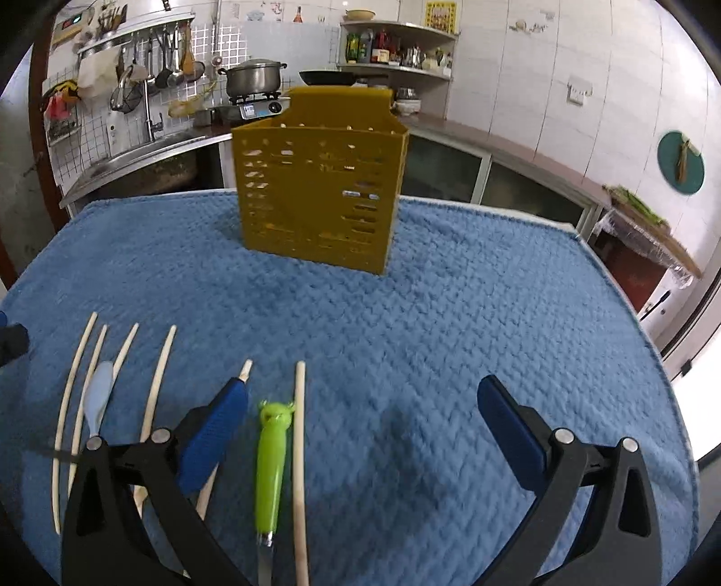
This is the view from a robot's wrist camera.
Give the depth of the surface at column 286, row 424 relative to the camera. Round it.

~14 centimeters.

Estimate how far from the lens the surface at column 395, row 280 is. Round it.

~26 centimeters.

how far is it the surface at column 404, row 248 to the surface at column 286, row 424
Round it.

~22 centimeters.

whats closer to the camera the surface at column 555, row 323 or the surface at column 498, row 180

The surface at column 555, row 323.

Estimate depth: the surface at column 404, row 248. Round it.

~30 centimeters.

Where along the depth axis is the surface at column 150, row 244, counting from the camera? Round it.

~28 centimeters.

